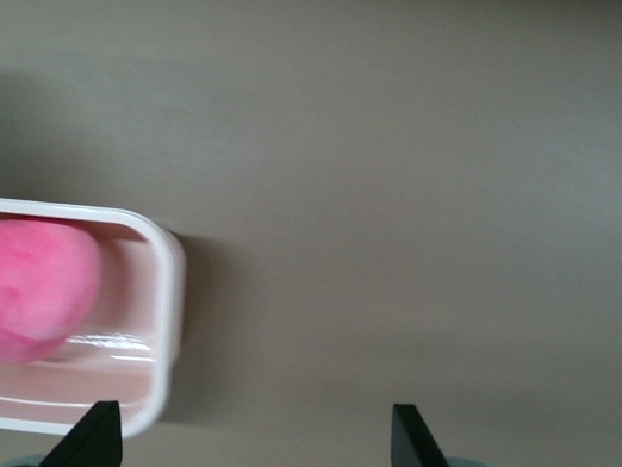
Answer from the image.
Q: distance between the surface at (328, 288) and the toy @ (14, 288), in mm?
354 millimeters
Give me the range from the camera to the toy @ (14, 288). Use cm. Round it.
46 centimeters
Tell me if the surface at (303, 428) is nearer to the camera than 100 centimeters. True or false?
True
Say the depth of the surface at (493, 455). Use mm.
601 millimeters
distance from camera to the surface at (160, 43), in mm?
578 millimeters
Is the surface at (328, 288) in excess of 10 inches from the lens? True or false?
True
